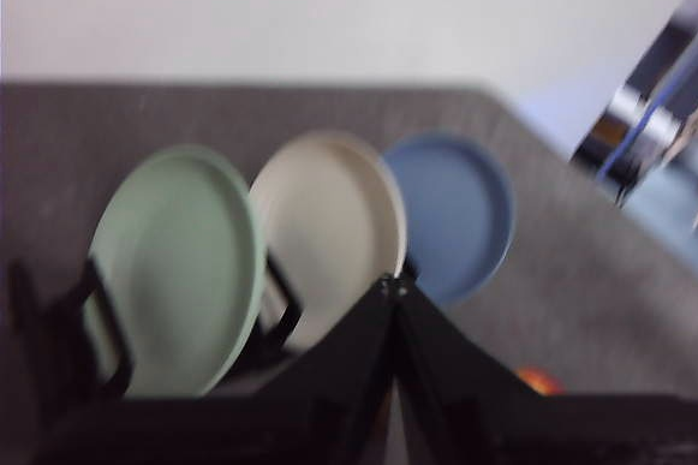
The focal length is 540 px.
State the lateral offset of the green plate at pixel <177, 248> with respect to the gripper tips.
17.7cm to the left

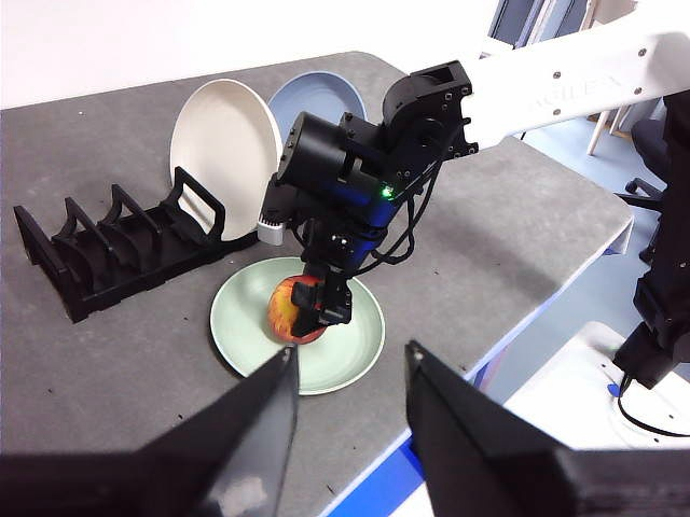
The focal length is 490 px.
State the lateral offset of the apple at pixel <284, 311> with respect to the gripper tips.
7.3cm to the left

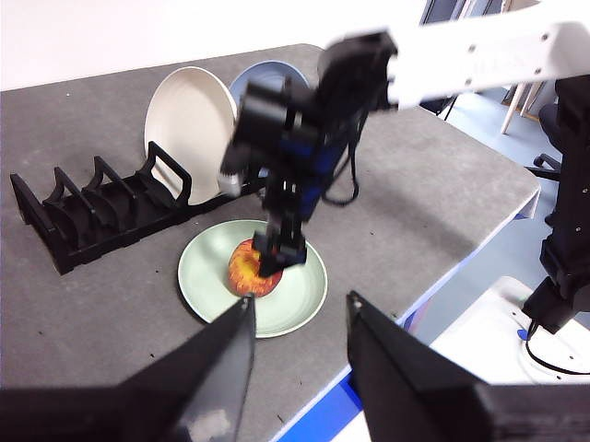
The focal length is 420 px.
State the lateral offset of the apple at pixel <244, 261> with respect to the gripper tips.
7.1cm to the left

